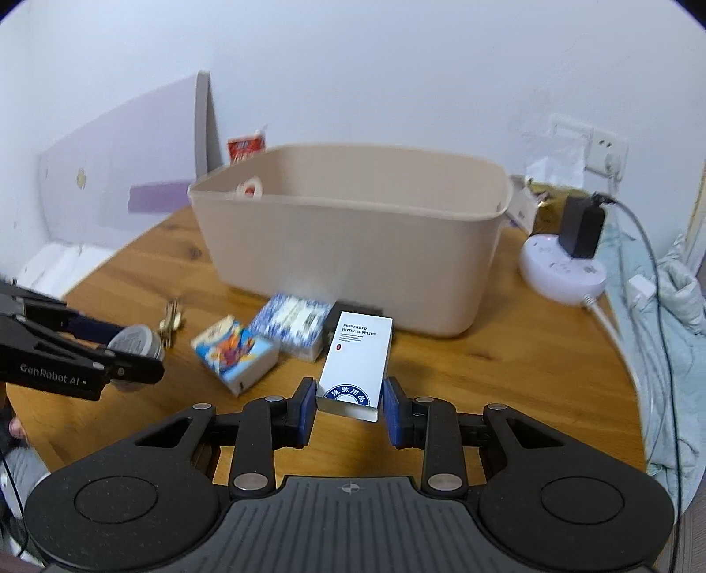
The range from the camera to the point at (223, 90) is 25.3 inches.
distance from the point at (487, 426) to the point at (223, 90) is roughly 34.6 inches
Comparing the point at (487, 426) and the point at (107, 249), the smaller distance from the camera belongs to the point at (487, 426).
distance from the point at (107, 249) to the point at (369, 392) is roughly 53.0 inches
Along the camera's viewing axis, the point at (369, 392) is 5.2 inches out.
